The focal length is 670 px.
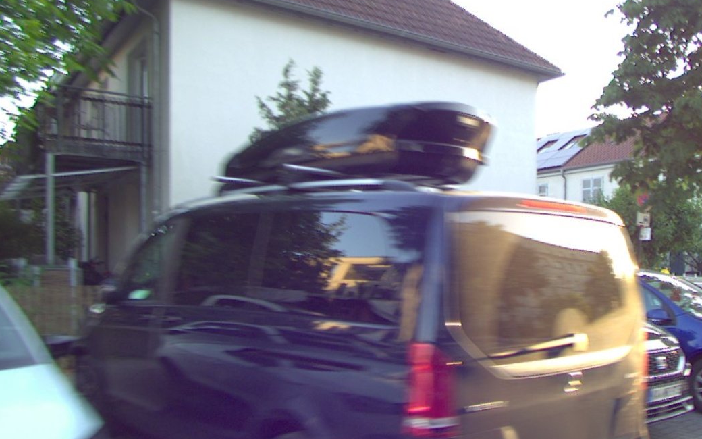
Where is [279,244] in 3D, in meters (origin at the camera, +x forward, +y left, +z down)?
(3.59, 0.38, 0.13)

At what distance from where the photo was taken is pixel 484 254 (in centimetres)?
279

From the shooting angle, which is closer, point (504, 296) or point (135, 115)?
point (504, 296)

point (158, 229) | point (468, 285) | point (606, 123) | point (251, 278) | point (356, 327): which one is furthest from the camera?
point (606, 123)

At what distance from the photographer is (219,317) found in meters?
3.90

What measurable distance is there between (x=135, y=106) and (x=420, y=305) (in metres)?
10.7

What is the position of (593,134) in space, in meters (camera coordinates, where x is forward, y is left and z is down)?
(10.16, -3.74, -1.26)

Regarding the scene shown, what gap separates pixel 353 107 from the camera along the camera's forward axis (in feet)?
13.2

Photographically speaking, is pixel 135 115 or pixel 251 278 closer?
pixel 251 278

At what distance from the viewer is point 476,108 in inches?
148

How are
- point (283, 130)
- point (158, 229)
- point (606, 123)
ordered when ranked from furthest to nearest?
1. point (606, 123)
2. point (158, 229)
3. point (283, 130)

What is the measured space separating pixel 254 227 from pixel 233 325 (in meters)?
0.55

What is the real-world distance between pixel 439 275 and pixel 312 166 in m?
1.43

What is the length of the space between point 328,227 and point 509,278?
931 millimetres

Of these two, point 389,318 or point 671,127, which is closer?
point 389,318

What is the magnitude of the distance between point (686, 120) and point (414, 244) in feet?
28.7

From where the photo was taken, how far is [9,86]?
369 inches

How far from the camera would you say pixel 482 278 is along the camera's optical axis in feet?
8.99

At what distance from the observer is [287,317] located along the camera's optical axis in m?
3.35

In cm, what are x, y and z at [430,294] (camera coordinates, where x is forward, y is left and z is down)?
(270, -33, 30)

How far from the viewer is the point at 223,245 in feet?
13.6

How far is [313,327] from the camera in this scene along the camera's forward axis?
3216 millimetres

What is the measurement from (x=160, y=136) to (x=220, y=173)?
812cm
